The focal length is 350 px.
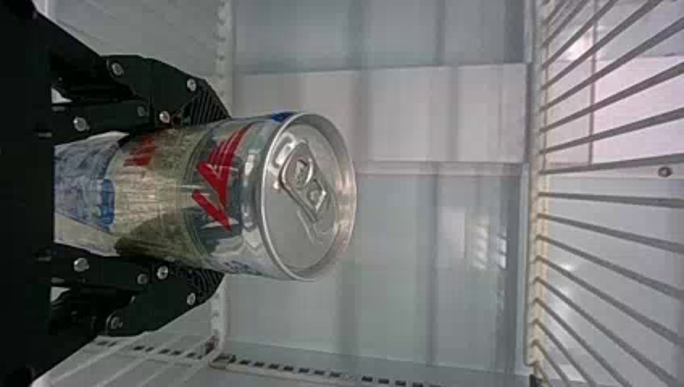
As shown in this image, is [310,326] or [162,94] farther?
[310,326]

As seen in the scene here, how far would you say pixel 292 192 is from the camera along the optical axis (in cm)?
12.0

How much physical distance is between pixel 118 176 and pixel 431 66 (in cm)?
25.7

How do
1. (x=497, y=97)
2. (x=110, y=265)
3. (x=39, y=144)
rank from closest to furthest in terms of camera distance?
1. (x=39, y=144)
2. (x=110, y=265)
3. (x=497, y=97)

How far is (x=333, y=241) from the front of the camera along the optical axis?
0.456 feet

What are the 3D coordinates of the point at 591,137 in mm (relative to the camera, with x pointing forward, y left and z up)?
(198, -139, 31)

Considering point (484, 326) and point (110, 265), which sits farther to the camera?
point (484, 326)

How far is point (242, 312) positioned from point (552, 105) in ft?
1.097

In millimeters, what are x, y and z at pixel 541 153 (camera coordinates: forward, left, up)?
(274, -152, 30)

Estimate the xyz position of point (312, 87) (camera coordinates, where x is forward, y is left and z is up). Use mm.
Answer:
(326, 33, 97)

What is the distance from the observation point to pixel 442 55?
0.314m

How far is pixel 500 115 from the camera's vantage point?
0.293 m

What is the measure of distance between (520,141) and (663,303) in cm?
17.8

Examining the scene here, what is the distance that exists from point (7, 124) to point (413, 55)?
298mm

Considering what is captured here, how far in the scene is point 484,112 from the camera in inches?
11.65

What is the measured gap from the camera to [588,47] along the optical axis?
0.229 meters

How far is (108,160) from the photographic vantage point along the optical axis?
0.132 m

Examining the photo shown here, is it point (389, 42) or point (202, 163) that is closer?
point (202, 163)

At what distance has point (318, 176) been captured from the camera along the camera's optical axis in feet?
0.427

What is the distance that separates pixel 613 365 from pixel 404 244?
0.642ft

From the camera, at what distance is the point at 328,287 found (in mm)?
342

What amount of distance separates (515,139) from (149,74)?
0.885 ft

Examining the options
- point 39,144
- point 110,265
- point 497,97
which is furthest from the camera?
point 497,97
